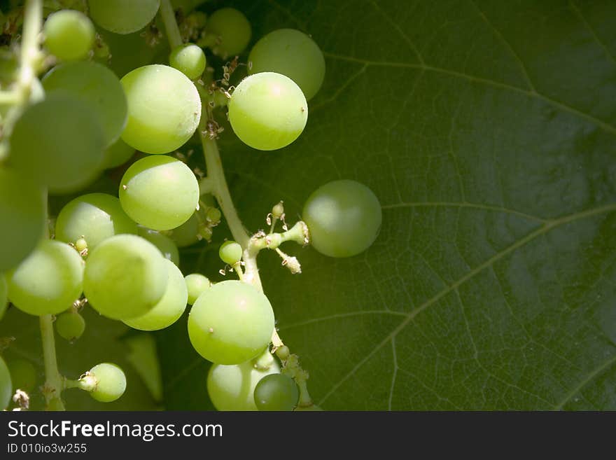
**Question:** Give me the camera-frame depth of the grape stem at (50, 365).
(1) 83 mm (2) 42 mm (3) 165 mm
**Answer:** 3

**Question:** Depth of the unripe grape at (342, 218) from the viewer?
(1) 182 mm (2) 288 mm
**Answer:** 1

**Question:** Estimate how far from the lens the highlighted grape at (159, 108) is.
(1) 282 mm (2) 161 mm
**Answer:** 2

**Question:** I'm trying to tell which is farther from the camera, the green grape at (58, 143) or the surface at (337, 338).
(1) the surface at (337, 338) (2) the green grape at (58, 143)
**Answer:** 1

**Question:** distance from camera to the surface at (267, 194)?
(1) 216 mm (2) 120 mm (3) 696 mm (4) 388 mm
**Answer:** 1

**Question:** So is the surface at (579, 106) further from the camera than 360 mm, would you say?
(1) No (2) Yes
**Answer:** 1

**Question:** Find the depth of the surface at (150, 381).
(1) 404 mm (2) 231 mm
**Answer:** 2

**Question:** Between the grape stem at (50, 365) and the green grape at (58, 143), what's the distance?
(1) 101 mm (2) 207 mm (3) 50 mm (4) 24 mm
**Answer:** 3

